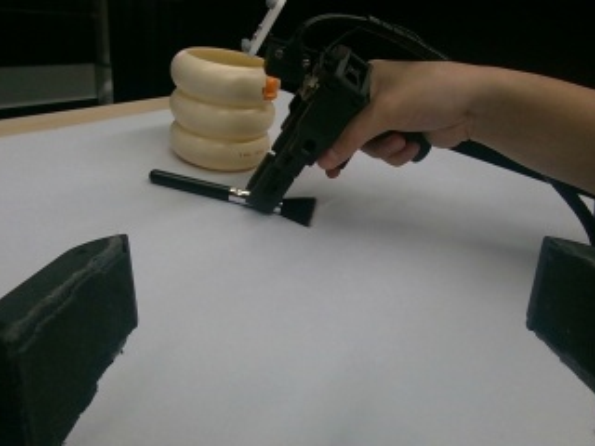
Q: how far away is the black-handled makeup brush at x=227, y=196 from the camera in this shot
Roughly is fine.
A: 35 cm
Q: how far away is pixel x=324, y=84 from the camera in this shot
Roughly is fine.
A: 28 cm
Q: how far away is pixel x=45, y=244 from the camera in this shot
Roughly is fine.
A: 26 cm
